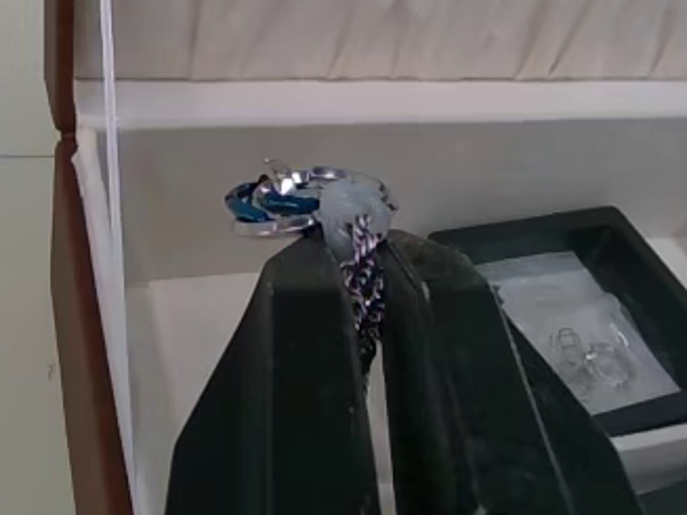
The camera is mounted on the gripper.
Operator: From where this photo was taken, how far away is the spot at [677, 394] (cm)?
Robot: 21.6 cm
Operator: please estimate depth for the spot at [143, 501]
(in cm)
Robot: 12.6 cm
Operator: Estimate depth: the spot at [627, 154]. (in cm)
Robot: 24.3 cm
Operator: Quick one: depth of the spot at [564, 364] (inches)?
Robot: 8.7 in
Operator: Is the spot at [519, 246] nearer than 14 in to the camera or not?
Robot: yes
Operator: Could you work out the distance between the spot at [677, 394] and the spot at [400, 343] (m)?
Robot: 0.156 m
